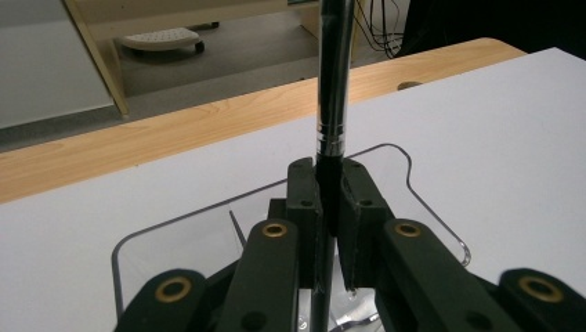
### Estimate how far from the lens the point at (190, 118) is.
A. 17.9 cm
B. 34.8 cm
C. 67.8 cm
B

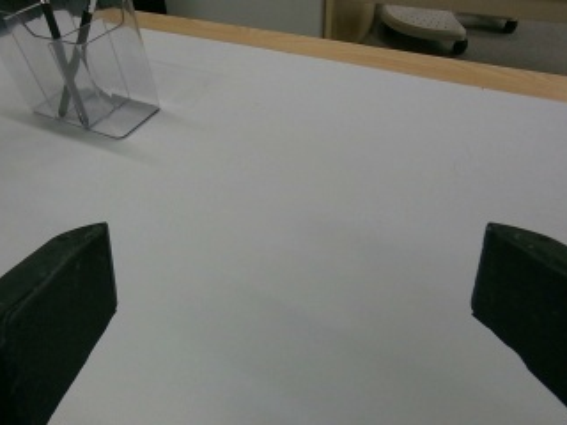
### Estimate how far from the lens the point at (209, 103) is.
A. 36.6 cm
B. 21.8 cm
A

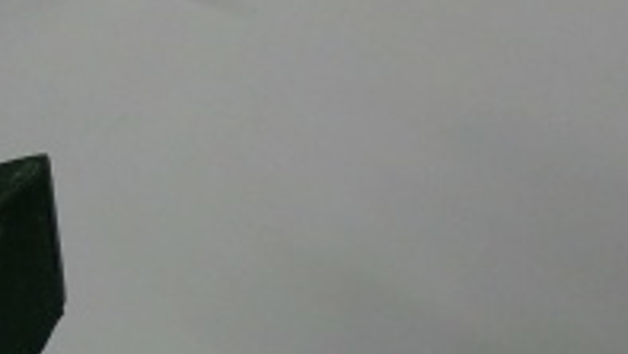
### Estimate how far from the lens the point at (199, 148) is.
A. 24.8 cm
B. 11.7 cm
A

